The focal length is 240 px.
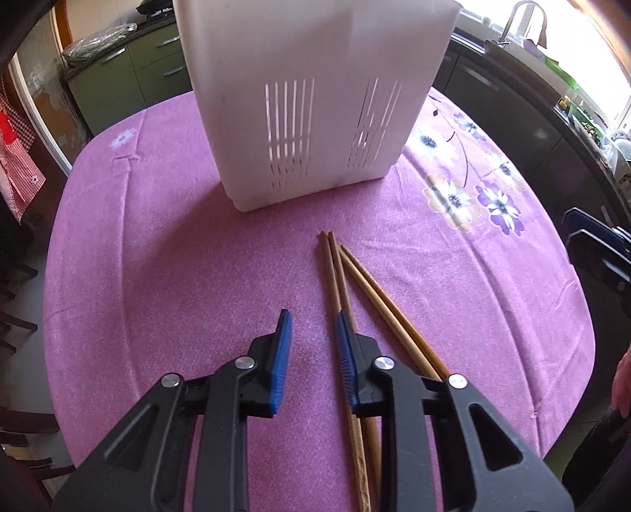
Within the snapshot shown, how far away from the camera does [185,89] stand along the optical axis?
1132 mm

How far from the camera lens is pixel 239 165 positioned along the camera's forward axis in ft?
0.412

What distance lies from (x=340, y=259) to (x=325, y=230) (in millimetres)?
24

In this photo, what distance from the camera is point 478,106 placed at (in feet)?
1.713

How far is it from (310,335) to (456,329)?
0.333 ft

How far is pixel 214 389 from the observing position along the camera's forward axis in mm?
63

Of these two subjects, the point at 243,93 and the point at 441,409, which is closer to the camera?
the point at 441,409

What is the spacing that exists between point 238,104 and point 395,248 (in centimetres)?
13.5

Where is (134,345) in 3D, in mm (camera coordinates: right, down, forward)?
(-119, 59, 122)

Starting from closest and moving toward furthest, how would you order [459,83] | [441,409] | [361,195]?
1. [441,409]
2. [361,195]
3. [459,83]

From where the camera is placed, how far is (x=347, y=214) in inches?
6.88

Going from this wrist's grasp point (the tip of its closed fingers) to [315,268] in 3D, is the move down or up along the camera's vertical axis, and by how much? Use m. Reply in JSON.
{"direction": "up", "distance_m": 0.028}

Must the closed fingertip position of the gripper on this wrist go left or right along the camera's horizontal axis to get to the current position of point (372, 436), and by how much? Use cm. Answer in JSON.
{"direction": "right", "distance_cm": 3.5}

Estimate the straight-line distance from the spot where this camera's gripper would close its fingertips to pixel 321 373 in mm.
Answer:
32

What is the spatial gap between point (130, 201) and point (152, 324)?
11.9 centimetres

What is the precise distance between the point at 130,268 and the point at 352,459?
19.9cm

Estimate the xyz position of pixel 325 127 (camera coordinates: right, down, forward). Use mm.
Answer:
(7, -73, 122)

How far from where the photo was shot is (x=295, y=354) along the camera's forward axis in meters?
0.132

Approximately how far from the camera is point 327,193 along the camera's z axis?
182mm

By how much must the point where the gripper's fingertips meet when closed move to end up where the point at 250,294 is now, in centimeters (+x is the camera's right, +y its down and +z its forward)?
(-3.8, -1.3, 1.4)

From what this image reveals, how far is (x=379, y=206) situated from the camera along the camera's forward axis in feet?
0.593

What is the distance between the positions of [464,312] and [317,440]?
0.131 meters

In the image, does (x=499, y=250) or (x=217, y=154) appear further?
(x=499, y=250)

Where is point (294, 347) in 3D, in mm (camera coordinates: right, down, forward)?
(-11, 51, 134)

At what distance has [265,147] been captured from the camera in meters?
0.121

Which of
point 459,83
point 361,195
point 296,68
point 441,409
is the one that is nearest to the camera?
point 441,409

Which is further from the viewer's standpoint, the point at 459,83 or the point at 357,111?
the point at 459,83
